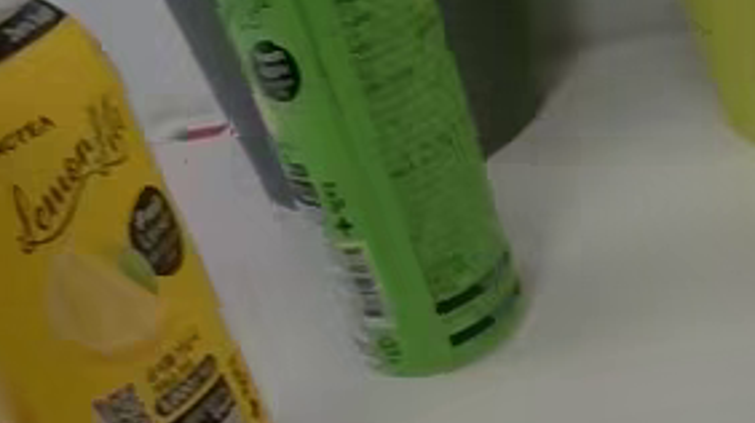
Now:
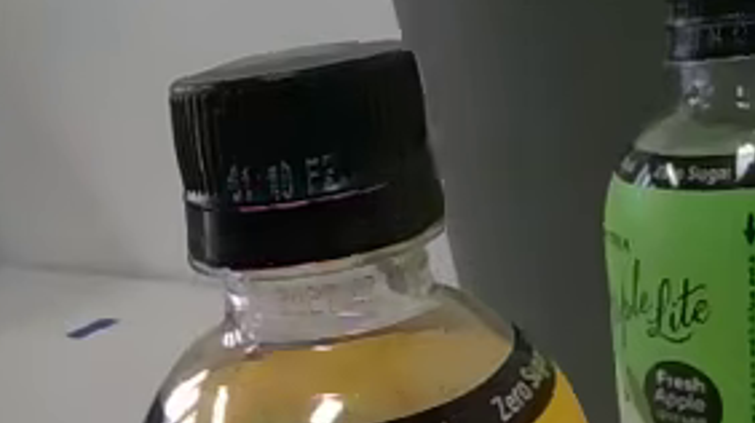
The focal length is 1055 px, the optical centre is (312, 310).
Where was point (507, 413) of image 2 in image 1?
[15, 37]
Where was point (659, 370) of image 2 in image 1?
[256, 52]
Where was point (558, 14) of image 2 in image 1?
out of view
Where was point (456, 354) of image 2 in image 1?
out of view
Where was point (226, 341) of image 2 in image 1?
out of view
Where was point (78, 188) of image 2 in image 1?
out of view
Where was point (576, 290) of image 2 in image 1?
hidden
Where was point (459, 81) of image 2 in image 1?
out of view
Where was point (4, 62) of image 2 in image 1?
out of view
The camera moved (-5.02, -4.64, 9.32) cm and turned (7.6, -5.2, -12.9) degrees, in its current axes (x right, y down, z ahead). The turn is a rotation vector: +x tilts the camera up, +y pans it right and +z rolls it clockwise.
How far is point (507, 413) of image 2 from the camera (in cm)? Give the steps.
In image 1: (15, 37)
Lens distortion: small
With the camera's turn undone = (15, 37) rotated by (-7.6, 5.2, 12.9) degrees = (172, 139)
Shift in x = 172 − 507 = -335 px
Pixels from centre = 172 − 312 = -140 px
Depth = (focal length × move right − pixels from centre × move ahead) / shift = (1055 × (-5.02) − (-140) × 9.32) / (-335) = (-5296.1 − (-1304.8)) / (-335) = -3991.3 / (-335) = 11.9 cm
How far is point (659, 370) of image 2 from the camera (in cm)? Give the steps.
In image 1: (256, 52)
Lens distortion: small
With the camera's turn undone = (256, 52) rotated by (-7.6, 5.2, 12.9) degrees = (394, 200)
Shift in x = 394 − 659 = -265 px
Pixels from centre = 394 − 312 = 82 px
Depth = (focal length × move right − pixels from centre × move ahead) / shift = (1055 × (-5.02) − 82 × 9.32) / (-265) = (-5296.1 − 764.24) / (-265) = -6060.34 / (-265) = 22.9 cm
